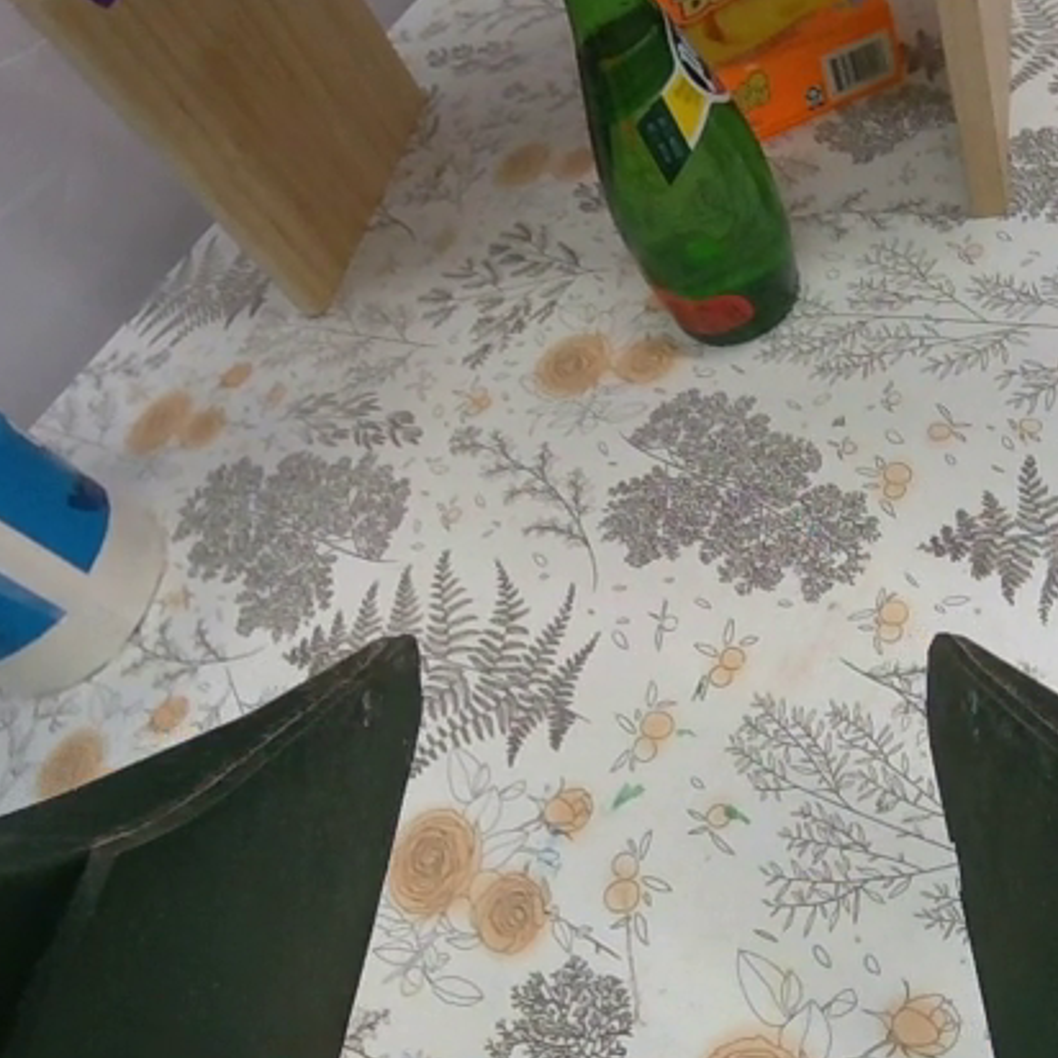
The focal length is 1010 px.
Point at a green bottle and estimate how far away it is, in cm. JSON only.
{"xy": [692, 199], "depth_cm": 38.8}
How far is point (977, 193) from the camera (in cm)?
43.4
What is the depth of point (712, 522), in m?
0.409
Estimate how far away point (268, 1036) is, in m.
0.096
